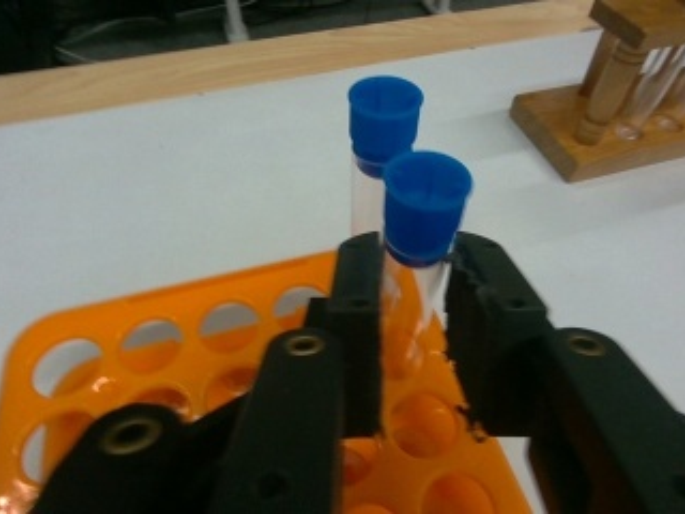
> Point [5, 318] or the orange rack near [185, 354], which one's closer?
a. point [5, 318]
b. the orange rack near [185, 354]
b. the orange rack near [185, 354]
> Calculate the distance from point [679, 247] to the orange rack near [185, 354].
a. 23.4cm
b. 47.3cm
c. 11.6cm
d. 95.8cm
a. 23.4cm
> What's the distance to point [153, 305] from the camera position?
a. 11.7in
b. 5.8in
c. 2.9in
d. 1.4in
b. 5.8in
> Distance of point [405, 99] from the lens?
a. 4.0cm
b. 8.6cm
b. 8.6cm
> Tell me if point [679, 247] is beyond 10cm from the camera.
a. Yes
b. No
a. Yes
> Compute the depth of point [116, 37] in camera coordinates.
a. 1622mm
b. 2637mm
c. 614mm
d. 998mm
a. 1622mm
